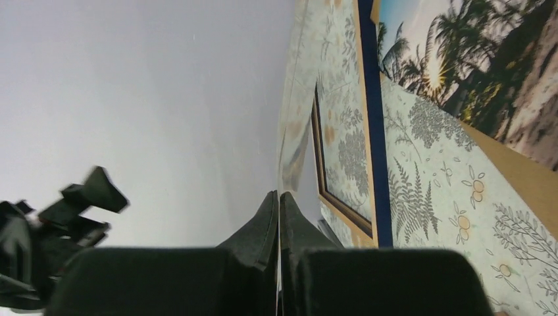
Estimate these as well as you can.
distance camera to pixel (x=447, y=139) (mm)	234
true distance pixel (x=447, y=139) to pixel (x=316, y=263) (mm)	244
true distance pixel (x=149, y=57) to pixel (x=157, y=156) (mm)	248
pixel (x=353, y=106) camera distance (mm)	436
distance camera to pixel (x=284, y=54) (mm)	735
closer: pixel (x=157, y=156) or pixel (x=316, y=263)	pixel (x=316, y=263)
range pixel (x=353, y=106) to pixel (x=284, y=54) (mm)	371
